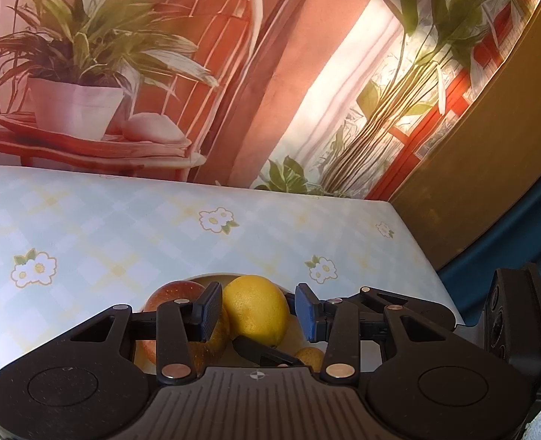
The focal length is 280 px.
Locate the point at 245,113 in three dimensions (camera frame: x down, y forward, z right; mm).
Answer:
(-156, 387, -35)

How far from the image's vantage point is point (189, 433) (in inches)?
1.56

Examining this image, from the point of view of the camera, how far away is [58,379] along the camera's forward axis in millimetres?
44

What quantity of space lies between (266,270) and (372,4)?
378 millimetres

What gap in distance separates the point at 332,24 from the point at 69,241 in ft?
1.298

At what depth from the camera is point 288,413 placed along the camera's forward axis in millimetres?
47

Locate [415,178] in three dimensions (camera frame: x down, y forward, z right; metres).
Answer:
(-0.105, 0.636, 0.367)

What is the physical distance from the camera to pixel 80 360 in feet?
0.176

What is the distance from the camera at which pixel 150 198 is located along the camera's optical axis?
28.2 centimetres

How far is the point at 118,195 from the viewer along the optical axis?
10.35 inches

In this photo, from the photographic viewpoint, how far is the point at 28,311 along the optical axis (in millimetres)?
146

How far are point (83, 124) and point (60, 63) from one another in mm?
94

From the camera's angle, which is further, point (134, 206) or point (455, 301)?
point (455, 301)

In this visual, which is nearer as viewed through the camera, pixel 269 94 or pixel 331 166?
pixel 269 94

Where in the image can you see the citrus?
(256, 310)

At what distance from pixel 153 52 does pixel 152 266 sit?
0.786 ft

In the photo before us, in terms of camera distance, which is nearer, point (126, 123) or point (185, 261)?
point (185, 261)

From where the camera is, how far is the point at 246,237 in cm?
30.8
